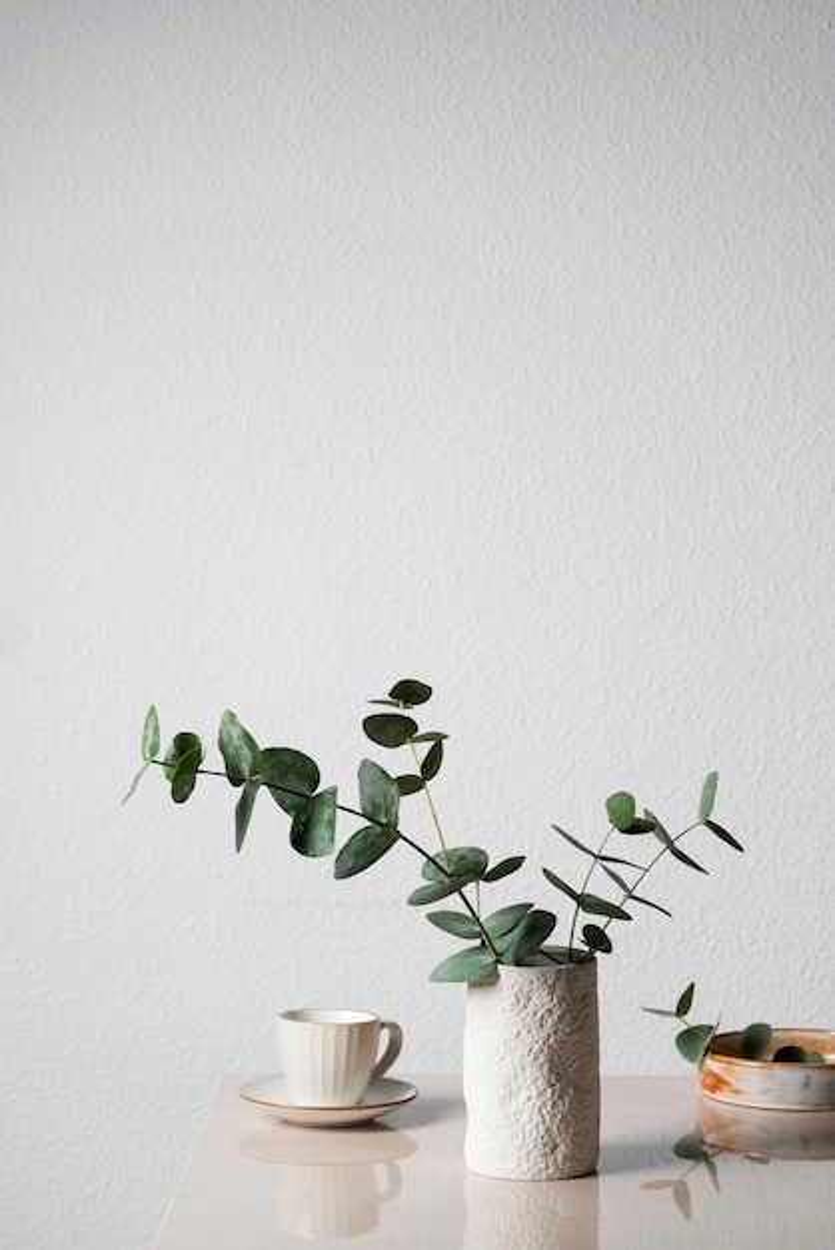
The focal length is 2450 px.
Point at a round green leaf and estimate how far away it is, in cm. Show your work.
Position in the image: (238, 749)
Opposite edges: (226, 711), (246, 779)
Span in pixels = sqrt((246 - 226)^2 + (779 - 711)^2) = 71 px
Actual span: about 5.2 cm
Depth = focal length * actual span / span in pixels = 2450 * 5.2 / 71 = 179.4 cm
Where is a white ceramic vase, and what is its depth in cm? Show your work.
Position in the image: (532, 1071)
Opposite edges: (528, 1179), (538, 955)
Span in pixels = sqrt((538 - 528)^2 + (1179 - 955)^2) = 224 px
Actual span: about 16.5 cm
Depth = focal length * actual span / span in pixels = 2450 * 16.5 / 224 = 180.5 cm
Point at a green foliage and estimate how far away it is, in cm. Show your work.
Position in the image: (438, 865)
Opposite edges: (144, 739), (666, 913)
Span in pixels = sqrt((666 - 144)^2 + (913 - 739)^2) = 550 px
Actual span: about 40.9 cm
Depth = focal length * actual span / span in pixels = 2450 * 40.9 / 550 = 182.2 cm
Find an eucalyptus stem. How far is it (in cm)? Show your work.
Position in the image: (360, 815)
Opposite edges: (152, 759), (496, 951)
Span in pixels = sqrt((496 - 152)^2 + (951 - 759)^2) = 394 px
Actual span: about 28.9 cm
Depth = focal length * actual span / span in pixels = 2450 * 28.9 / 394 = 179.7 cm
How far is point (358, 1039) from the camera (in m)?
1.94
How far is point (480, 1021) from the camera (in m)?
1.82
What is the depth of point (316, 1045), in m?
1.93
